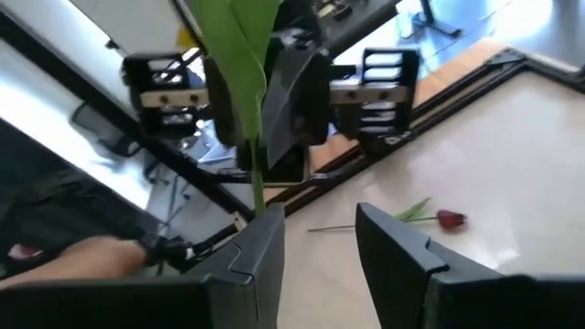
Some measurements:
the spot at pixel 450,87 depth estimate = 72.1 centimetres
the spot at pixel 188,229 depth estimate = 260.4 centimetres
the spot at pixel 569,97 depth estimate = 55.5 centimetres
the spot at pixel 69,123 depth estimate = 299.4 centimetres
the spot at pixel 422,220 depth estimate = 56.1 centimetres
